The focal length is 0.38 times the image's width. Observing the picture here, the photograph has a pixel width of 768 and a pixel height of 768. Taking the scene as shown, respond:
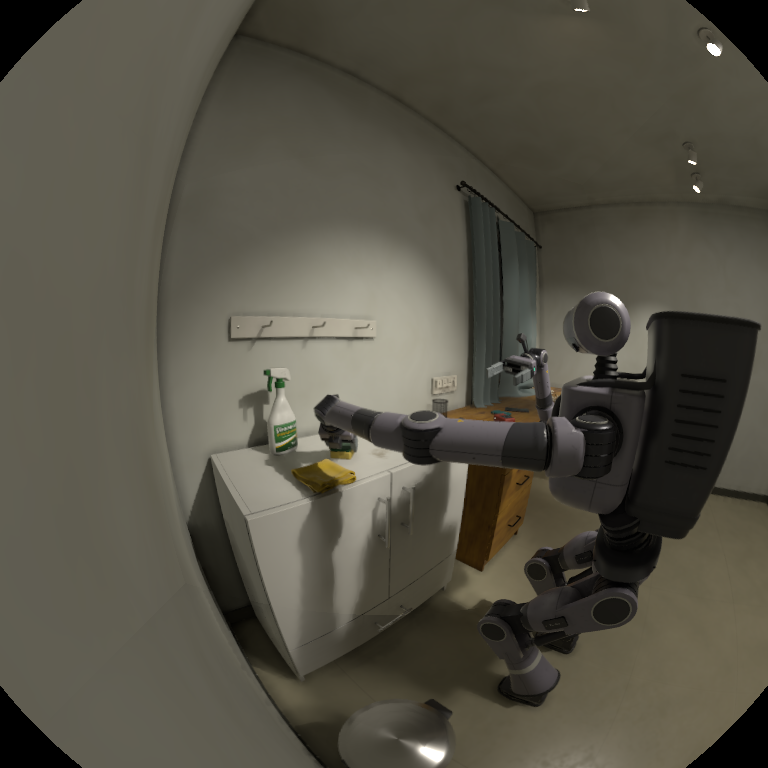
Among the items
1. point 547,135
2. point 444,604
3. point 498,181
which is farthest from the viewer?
point 498,181

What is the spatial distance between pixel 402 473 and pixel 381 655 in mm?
793

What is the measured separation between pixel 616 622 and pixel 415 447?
0.641 meters

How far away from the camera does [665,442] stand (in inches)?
13.89

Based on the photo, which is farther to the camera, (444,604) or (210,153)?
(444,604)

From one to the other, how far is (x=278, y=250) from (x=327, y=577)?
3.379 feet

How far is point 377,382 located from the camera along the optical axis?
127.6 centimetres

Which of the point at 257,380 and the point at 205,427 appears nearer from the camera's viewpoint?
the point at 205,427

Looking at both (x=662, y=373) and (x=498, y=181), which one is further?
(x=498, y=181)

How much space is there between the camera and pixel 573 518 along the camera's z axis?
1.604m

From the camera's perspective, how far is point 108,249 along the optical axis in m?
0.087

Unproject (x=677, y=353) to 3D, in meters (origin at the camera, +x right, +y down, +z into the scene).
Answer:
(0.497, -0.052, 0.319)

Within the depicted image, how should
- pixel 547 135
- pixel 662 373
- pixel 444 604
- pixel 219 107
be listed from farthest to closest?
pixel 547 135
pixel 444 604
pixel 219 107
pixel 662 373

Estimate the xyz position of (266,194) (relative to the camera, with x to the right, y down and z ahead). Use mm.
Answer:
(-414, -667, 829)

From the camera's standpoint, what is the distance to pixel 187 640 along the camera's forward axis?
3.93 inches

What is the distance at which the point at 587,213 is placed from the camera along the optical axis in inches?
80.24

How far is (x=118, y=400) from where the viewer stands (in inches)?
4.92

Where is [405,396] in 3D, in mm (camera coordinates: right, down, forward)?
(103, 60, 1405)

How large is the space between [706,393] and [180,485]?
1331 mm

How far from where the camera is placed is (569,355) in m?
2.438

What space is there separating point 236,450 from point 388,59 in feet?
6.156

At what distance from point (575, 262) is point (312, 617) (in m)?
3.189

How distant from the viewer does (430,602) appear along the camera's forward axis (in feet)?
3.545
